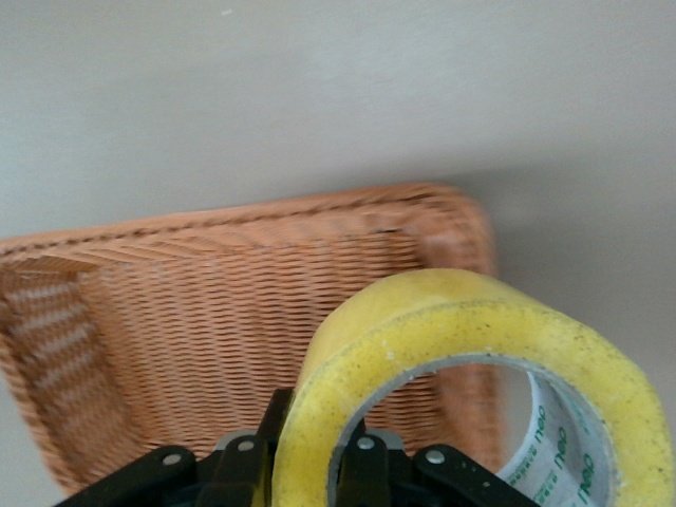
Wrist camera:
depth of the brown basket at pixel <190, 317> 32.2 centimeters.
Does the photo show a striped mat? Nope.
